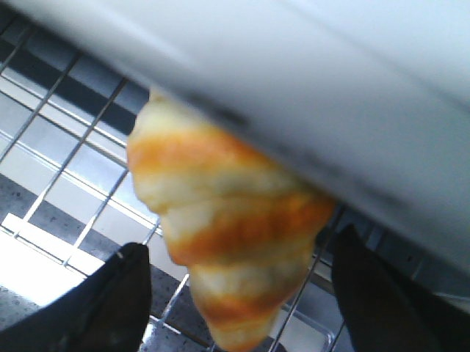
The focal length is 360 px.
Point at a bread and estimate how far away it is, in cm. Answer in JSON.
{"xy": [242, 221], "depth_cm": 11.6}
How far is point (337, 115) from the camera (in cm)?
9.7
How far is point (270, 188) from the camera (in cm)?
11.6
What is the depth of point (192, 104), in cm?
11.1
